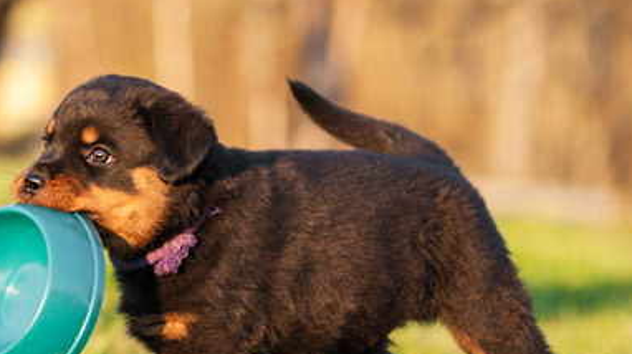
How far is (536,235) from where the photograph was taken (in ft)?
44.2

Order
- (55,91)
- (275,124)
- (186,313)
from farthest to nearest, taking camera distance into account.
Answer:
(55,91), (275,124), (186,313)

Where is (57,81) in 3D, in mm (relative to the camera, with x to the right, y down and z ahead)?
(-6318, -2336, 26207)

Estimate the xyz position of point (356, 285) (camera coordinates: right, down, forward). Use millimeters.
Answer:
(129, 347, 3485)

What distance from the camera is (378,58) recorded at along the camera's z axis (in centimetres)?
2872

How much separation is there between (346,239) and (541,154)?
1167 inches

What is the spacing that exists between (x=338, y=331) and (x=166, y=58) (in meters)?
25.5

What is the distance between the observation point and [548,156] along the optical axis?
106 ft

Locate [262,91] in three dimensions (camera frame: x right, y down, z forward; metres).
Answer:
(-0.78, -1.23, 15.74)

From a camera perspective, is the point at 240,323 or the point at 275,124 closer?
the point at 240,323

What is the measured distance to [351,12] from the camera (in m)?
22.1

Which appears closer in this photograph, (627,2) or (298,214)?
(298,214)

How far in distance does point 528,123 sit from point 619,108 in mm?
7341

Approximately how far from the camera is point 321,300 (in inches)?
135

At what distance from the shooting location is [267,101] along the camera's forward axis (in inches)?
620

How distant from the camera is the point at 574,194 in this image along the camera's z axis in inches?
951

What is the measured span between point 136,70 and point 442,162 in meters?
24.7

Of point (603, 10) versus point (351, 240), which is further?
point (603, 10)

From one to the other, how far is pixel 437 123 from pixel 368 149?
25.3 meters

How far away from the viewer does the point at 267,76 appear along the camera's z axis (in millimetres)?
15849

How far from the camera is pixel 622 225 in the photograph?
57.4ft

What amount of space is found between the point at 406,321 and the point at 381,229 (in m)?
0.34

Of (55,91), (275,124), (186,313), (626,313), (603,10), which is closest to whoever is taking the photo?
(186,313)
